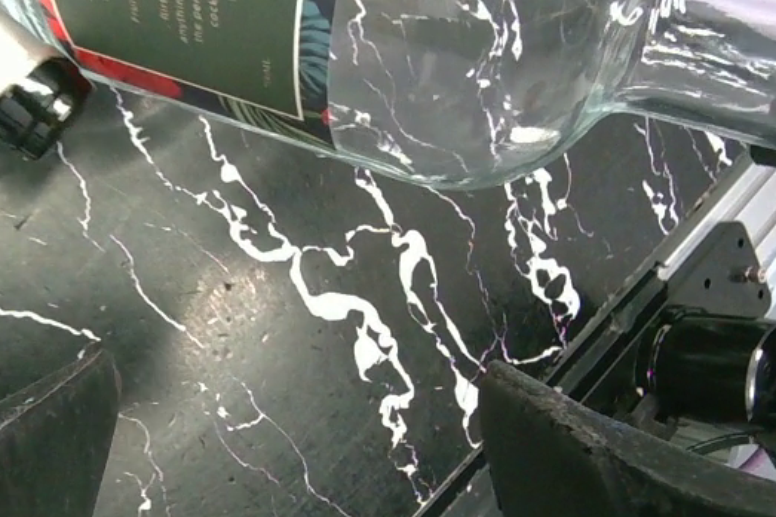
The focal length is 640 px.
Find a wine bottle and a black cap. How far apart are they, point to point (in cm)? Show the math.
Wine bottle: at (431, 54), depth ≈ 13.1 cm
Black cap: at (37, 109), depth ≈ 16.1 cm
Difference across the image ≈ 9.3 cm
Depth difference = 16.1 − 13.1 = 3.0 cm
Total distance = √(difference across the image² + depth difference²) = √(9.3² + 3.0²) = 9.8 cm
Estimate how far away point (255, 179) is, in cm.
25.5
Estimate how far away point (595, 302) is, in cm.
34.6
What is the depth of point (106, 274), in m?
0.231
